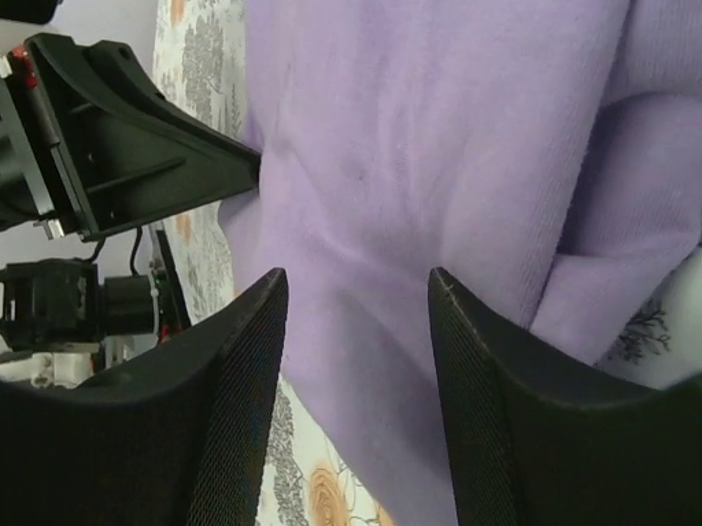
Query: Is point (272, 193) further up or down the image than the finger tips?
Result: up
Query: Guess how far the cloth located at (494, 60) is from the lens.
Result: 11.6 centimetres
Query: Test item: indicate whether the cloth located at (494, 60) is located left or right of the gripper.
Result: right
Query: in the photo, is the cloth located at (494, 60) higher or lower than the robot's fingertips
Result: higher
